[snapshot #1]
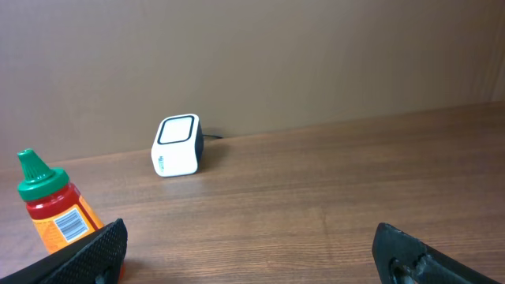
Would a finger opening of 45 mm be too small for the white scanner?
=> Yes
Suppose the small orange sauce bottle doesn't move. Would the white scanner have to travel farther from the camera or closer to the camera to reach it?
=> Closer
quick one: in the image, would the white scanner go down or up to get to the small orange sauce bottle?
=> Down
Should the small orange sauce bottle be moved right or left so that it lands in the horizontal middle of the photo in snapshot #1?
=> Right
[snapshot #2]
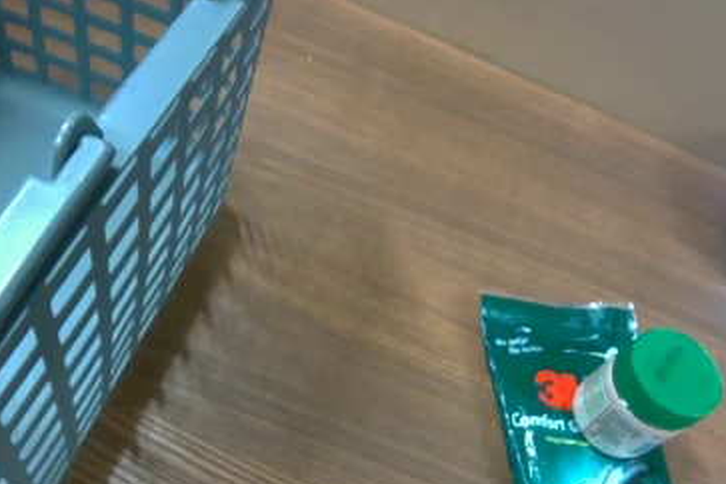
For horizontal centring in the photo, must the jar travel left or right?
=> Left
